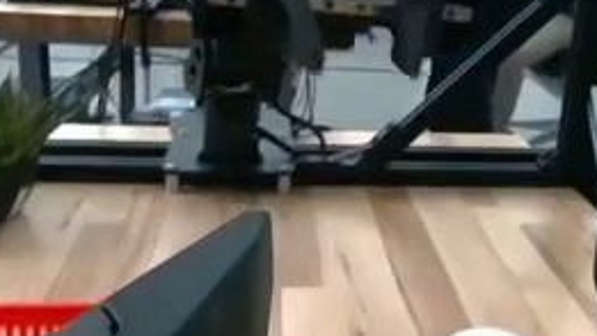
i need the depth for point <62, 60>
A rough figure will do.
Its depth is about 180 centimetres.
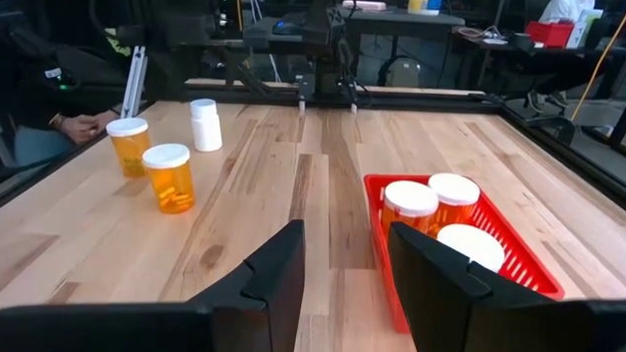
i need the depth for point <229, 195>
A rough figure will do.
Its depth is about 39 centimetres.
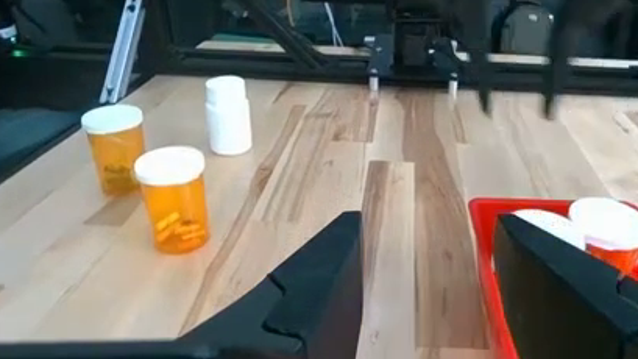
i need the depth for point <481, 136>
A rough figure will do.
Its depth is about 54 centimetres.
